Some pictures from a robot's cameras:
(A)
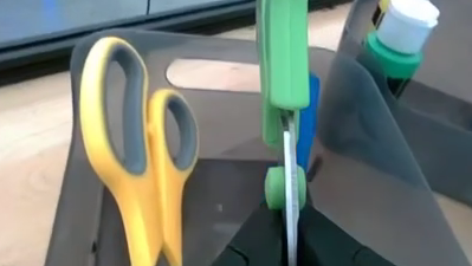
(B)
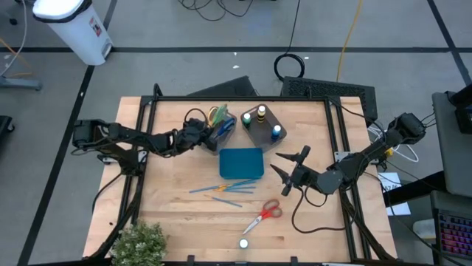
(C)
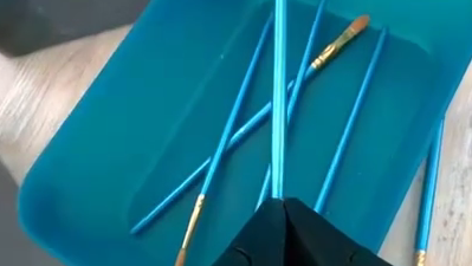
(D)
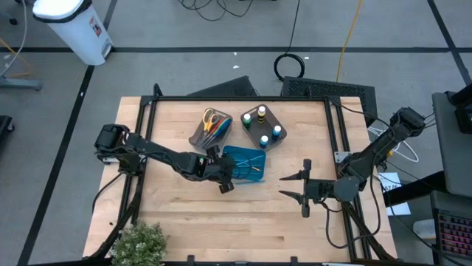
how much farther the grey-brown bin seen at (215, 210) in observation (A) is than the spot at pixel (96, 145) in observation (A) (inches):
3.1
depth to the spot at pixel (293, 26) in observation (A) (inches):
3.4
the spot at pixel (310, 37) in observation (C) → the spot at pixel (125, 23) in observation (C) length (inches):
4.7
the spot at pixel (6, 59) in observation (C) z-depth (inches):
10.4
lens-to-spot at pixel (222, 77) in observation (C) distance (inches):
8.8
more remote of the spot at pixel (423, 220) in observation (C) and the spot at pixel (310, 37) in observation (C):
spot at pixel (310, 37) in observation (C)
